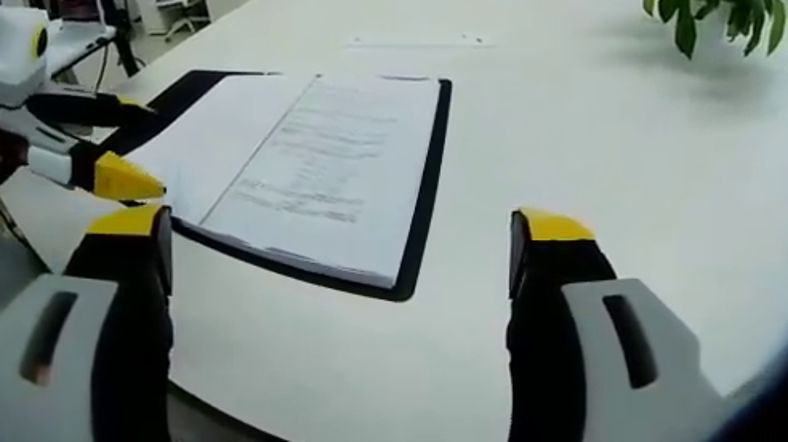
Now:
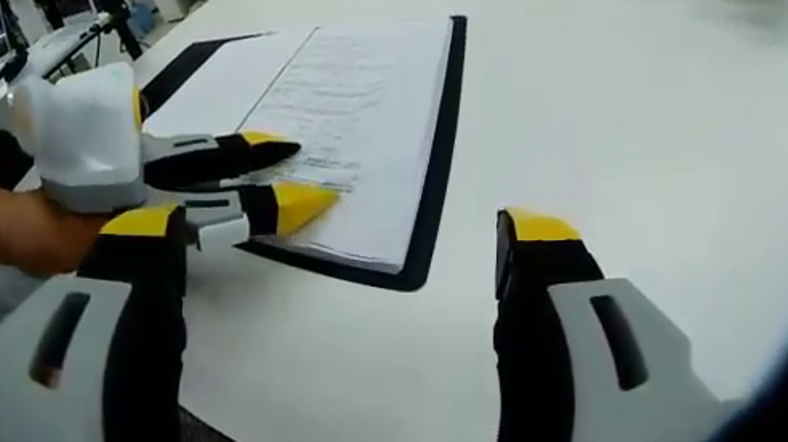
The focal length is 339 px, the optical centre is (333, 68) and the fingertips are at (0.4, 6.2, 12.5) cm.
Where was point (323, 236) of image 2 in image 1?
[327, 256]
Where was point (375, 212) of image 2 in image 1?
[371, 238]
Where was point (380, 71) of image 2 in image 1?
[378, 123]
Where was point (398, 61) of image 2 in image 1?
[393, 116]
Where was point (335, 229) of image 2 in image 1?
[338, 251]
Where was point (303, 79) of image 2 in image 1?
[307, 122]
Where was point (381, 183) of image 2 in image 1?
[379, 216]
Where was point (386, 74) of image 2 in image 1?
[383, 126]
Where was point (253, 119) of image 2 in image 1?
[262, 153]
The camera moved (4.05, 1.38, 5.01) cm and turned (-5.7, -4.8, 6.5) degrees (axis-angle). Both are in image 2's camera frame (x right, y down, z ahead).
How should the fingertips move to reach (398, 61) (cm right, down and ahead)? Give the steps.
Same point in image 1: (393, 116)
Lens distortion: small
With the camera's turn undone = (393, 116) rotated by (5.7, 4.8, -6.5) degrees = (425, 74)
Shift in x = 425 - 398 = 27 px
Pixels from centre = 425 - 333 = 92 px
Depth = (focal length * move right - pixels from centre * move ahead) / shift = (339 * 4.05 - 92 * 5.01) / 27 = (1372.95 - 460.92) / 27 = 912.03 / 27 = 33.8 cm
Right of the camera = (x - centre x) * depth / focal length = (398 - 333) * 33.8 / 339 = 6.5 cm
Down from the camera = (y - centre y) * depth / focal length = (61 - 68) * 33.8 / 339 = -0.7 cm
Offset = (right, down, depth) - fingertips = (6.5, -0.7, 33.8) - (0.4, 6.2, 12.5) = (6.1, -6.9, 21.3) cm
Would closing now pinch that exact spot? no
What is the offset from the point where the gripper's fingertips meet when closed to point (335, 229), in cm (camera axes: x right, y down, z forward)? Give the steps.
Same point in image 1: (338, 251)
Lens distortion: too large to triangulate
Depth by eye: about 19.5 cm
Right of the camera: about 0.1 cm
Down from the camera: about 10.1 cm
Offset = (right, down, depth) - fingertips = (0.1, 10.1, 19.5) - (0.4, 6.2, 12.5) = (-0.3, 3.9, 7.0) cm
Would closing now pinch that exact spot? no
